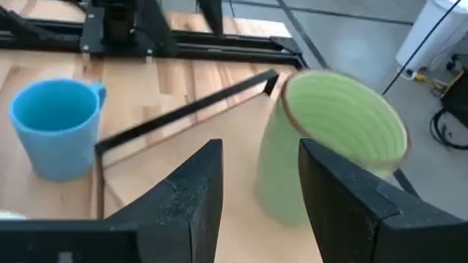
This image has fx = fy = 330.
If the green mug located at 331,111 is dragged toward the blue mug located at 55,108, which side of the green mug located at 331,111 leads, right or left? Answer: Left.
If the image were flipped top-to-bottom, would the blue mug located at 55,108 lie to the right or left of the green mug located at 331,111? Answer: Left.
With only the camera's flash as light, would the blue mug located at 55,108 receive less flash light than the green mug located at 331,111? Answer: Yes.
